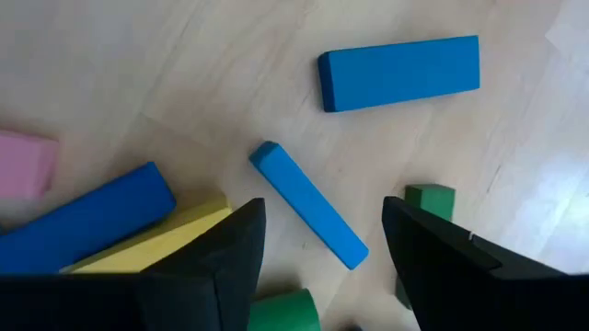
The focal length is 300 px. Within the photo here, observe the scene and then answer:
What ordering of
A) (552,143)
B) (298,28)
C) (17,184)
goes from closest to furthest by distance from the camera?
(17,184)
(298,28)
(552,143)

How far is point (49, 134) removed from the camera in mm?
131

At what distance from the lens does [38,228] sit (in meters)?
0.12

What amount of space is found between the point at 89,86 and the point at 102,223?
6.1cm

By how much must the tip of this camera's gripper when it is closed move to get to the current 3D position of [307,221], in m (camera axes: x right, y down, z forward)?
(-0.003, 0.009, 0.041)

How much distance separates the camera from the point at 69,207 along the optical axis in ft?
0.41

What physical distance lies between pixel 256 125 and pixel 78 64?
8.2cm

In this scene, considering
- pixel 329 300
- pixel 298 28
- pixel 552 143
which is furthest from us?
pixel 552 143

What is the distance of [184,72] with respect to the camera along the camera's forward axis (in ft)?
0.47

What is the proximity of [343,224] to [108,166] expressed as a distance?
0.386 feet

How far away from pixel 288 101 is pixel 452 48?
9.5cm

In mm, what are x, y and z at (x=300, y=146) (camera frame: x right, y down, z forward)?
(4, -10, 162)

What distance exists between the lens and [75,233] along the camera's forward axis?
0.13 metres

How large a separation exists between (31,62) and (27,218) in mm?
68

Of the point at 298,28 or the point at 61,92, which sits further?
the point at 298,28

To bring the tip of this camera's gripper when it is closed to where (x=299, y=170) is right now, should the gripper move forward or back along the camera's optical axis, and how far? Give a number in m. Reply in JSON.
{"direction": "forward", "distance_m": 0.035}

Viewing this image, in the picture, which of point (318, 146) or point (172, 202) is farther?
point (318, 146)

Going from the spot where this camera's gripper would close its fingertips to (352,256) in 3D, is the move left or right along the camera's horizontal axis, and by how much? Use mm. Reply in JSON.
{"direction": "right", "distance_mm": 22}

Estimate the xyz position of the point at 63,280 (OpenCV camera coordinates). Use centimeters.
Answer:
(-2.7, 1.4, 3.5)

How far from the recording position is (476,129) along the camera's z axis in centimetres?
19.1

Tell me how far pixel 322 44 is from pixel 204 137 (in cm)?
7.8

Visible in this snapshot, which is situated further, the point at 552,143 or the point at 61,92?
the point at 552,143

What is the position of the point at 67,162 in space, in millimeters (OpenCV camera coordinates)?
(-102, -2, 134)

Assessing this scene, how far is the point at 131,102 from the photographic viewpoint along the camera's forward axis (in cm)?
13.8

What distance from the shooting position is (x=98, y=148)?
137 mm

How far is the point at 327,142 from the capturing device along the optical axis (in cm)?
16.6

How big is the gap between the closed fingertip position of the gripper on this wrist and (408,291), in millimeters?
36
